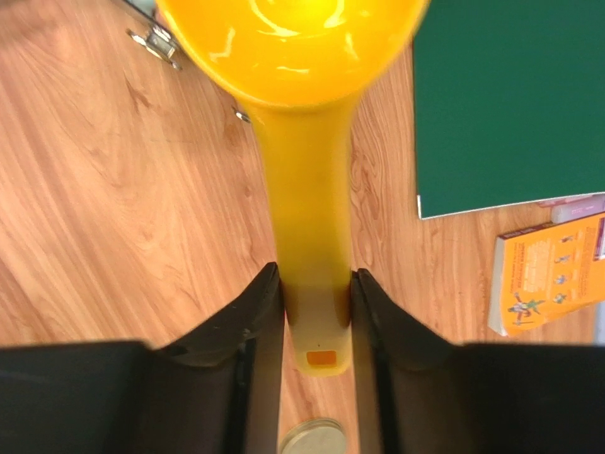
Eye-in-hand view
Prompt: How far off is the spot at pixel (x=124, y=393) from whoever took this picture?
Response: 1.4 in

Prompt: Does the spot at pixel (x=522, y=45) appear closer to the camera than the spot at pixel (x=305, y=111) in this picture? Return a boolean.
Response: false

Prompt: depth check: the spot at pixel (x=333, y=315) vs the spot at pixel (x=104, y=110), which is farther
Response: the spot at pixel (x=104, y=110)

